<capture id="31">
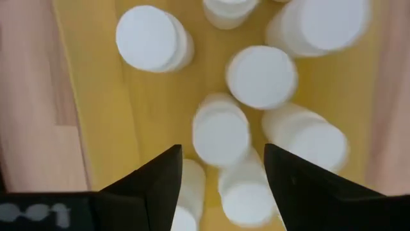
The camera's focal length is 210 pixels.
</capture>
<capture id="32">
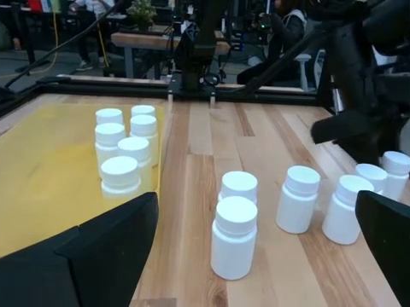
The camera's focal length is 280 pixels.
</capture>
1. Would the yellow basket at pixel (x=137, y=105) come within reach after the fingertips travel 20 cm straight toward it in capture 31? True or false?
True
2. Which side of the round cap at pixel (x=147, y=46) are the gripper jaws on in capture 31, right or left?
Right
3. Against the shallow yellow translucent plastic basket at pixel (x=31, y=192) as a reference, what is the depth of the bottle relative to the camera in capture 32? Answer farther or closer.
Closer
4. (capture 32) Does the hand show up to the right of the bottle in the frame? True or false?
True
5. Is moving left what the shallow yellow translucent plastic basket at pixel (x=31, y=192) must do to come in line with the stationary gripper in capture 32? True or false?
False
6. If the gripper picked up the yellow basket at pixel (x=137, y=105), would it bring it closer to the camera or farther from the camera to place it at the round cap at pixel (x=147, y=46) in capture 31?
Closer
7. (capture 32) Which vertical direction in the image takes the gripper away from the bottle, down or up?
Up
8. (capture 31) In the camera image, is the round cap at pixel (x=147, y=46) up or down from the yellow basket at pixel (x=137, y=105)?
Up
